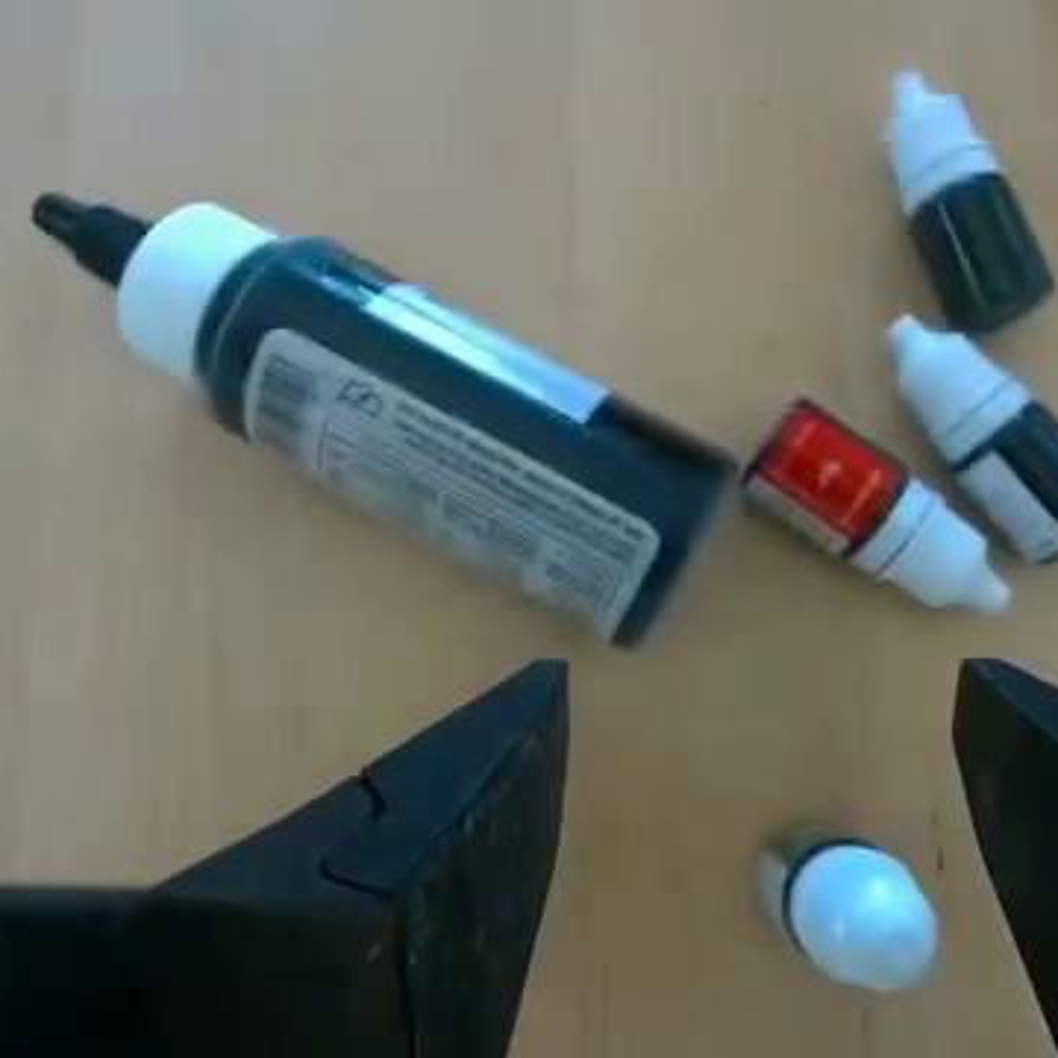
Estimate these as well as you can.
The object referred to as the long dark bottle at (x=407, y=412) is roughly 0.121 m long.
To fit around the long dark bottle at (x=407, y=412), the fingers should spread 0.033 m.
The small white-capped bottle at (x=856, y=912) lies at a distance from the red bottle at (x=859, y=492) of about 0.065 m.
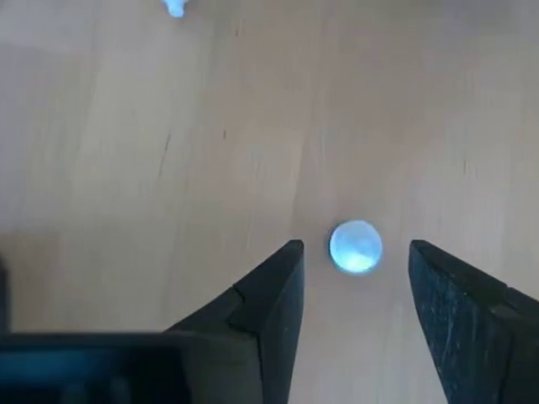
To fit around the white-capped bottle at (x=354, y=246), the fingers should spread 0.022 m.
